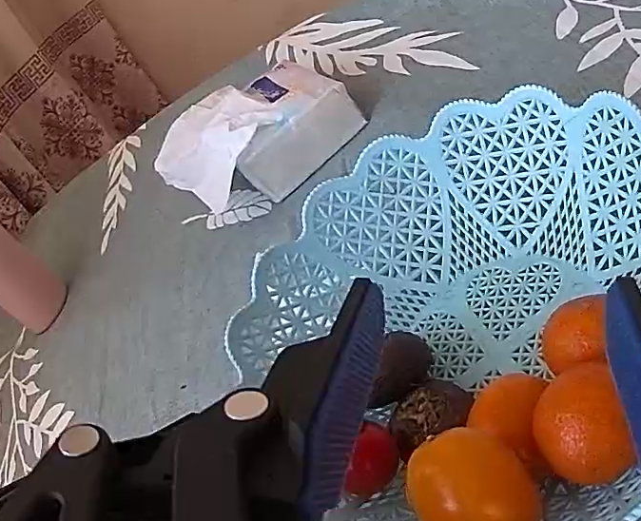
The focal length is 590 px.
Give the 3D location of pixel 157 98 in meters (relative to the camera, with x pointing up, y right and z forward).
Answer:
(0.351, -0.392, 1.292)

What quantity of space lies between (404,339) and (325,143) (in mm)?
210

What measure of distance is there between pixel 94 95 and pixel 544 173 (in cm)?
118.4

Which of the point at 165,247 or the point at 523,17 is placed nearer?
the point at 523,17

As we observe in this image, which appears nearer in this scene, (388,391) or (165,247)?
(388,391)

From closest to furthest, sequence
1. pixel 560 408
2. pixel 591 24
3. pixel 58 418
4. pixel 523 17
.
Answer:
pixel 560 408
pixel 591 24
pixel 523 17
pixel 58 418

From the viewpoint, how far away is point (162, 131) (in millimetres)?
619

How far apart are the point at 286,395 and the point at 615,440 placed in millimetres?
107

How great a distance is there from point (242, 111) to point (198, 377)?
0.626ft

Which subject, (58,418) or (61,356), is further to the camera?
(61,356)

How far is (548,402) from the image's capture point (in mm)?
167

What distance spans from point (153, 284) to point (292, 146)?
16.1 centimetres

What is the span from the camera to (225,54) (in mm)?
1270

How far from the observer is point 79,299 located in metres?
0.533

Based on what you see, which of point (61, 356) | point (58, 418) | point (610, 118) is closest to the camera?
point (610, 118)

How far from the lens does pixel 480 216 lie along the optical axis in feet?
0.912

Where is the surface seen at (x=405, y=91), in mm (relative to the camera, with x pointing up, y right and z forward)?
(124, 61, 416)

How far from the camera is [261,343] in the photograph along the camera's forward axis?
27.2 centimetres

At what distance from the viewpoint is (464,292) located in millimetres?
272

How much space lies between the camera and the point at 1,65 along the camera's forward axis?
0.872 meters

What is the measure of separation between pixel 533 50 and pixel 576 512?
1.001 ft

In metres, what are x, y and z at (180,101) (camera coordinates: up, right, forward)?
(0.169, -0.163, 0.631)

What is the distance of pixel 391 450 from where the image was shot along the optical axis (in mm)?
220
